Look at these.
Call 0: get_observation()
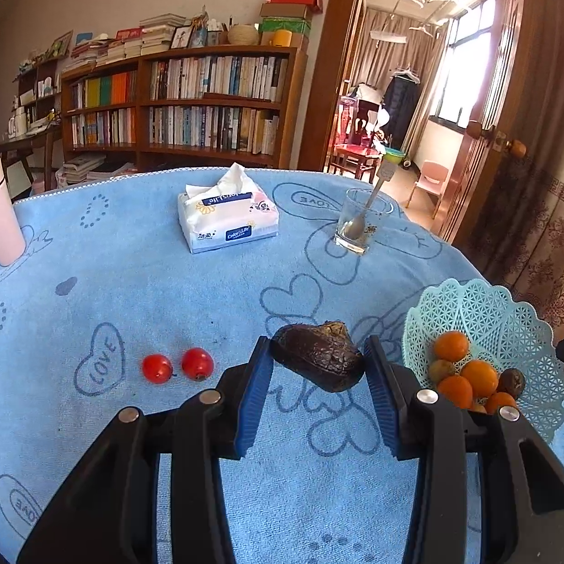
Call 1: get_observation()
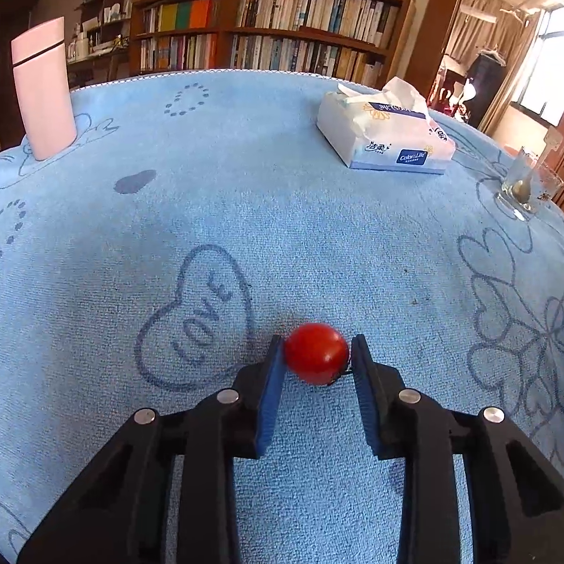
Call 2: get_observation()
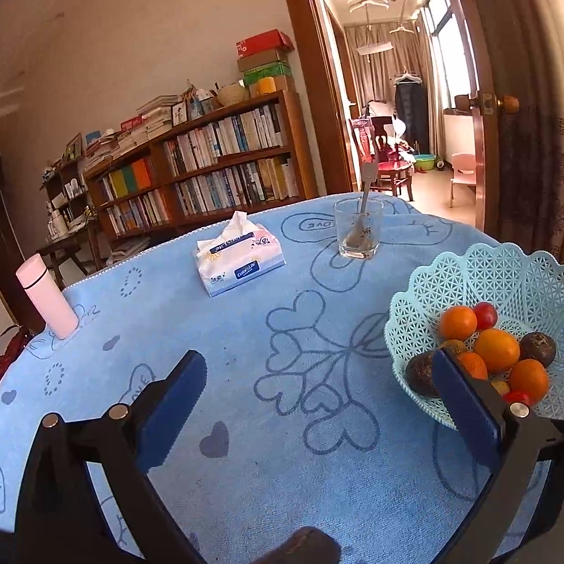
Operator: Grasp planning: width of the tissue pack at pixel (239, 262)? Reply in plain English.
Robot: It measures about 4.9 in.
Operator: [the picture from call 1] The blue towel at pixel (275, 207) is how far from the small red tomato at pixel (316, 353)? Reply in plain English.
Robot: I get 4.3 in.
